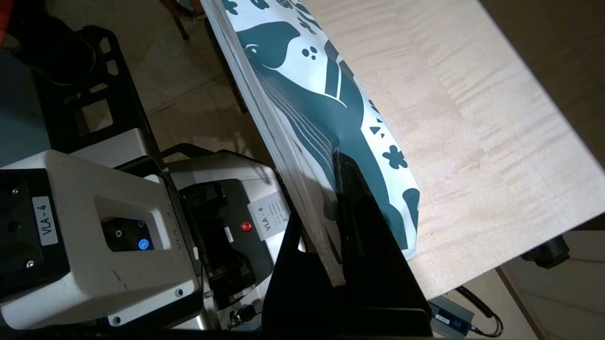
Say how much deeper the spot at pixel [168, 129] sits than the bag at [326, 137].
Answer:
Estimated 101.8 cm.
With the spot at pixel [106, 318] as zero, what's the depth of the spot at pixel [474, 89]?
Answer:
Approximately -14.2 cm.
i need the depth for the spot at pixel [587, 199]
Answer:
It's roughly 26.2 cm from the lens.
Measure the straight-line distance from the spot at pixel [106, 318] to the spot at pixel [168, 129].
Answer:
It's about 82.6 cm.
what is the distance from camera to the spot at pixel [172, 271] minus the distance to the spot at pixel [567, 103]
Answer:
About 11.5 cm further away.
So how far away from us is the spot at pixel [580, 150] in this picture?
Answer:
Estimated at 27.1 cm.
